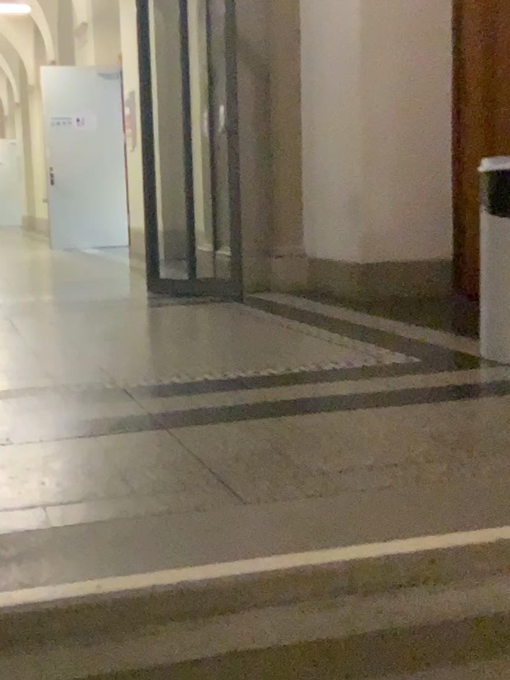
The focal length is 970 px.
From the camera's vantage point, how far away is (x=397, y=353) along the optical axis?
3.59m

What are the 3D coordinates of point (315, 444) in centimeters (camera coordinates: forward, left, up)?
(242, -15, -26)

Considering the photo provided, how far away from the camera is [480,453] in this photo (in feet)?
7.63

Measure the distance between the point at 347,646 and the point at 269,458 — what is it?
0.65m

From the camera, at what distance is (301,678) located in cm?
163

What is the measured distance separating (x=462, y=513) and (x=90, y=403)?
135 centimetres

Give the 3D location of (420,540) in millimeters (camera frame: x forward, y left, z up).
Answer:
(1758, -291, -354)

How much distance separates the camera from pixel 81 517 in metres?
1.90

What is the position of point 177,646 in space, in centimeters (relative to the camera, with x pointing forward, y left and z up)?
(164, 13, -51)

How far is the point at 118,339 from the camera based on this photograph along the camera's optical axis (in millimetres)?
4062

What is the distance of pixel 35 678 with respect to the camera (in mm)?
1570

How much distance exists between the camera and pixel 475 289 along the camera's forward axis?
11.8ft

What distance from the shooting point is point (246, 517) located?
1895 millimetres

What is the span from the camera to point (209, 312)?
4.80 m
